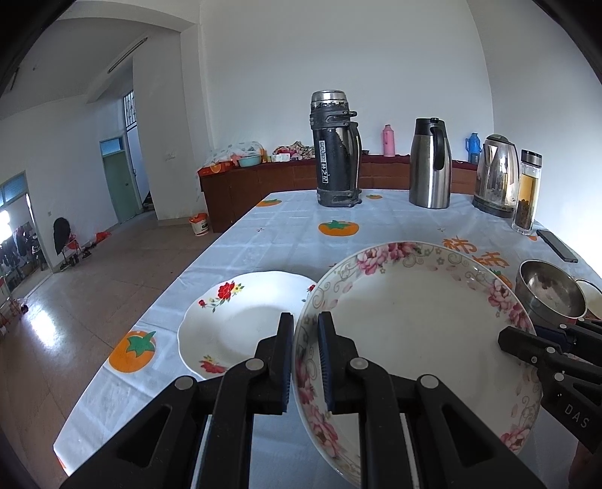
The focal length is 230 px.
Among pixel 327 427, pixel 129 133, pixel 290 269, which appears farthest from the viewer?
pixel 129 133

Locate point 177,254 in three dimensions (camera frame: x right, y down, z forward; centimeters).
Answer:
(-149.3, -6.0, 243.8)

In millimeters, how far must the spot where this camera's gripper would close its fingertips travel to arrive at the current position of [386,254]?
78

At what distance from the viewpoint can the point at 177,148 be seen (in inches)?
108.41

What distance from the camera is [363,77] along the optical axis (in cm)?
188.4

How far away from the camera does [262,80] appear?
6.999 ft

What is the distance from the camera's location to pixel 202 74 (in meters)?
2.137

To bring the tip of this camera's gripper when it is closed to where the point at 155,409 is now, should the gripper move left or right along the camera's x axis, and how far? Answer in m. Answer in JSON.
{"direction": "left", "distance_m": 0.045}

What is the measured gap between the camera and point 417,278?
163 millimetres

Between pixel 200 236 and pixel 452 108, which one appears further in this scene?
pixel 200 236

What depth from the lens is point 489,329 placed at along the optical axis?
0.417 ft

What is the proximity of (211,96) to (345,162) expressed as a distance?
2925 mm

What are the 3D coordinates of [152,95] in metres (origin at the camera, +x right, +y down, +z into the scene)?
(-2.374, -2.571, 2.345)

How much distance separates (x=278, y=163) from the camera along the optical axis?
2.260 m

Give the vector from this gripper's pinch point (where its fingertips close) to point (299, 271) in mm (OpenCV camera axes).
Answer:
(-6, -16, 233)

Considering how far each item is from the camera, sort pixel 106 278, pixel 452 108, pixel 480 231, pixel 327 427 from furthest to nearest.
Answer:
1. pixel 106 278
2. pixel 452 108
3. pixel 480 231
4. pixel 327 427

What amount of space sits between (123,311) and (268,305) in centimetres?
206.1

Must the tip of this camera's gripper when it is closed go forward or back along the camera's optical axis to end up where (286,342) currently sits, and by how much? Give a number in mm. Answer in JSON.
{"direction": "back", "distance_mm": 37}

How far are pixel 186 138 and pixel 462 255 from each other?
3.516 meters

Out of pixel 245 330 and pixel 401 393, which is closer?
pixel 401 393

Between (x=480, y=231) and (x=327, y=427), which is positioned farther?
(x=480, y=231)

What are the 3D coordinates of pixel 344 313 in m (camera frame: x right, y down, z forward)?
(0.026, 0.035, 0.145)

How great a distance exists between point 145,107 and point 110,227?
3.098 metres

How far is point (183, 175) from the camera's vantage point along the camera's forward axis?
2.964 metres

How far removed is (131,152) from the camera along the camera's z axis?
4258 millimetres

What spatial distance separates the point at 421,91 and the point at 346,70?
33.57 inches

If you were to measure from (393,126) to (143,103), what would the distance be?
3.764m
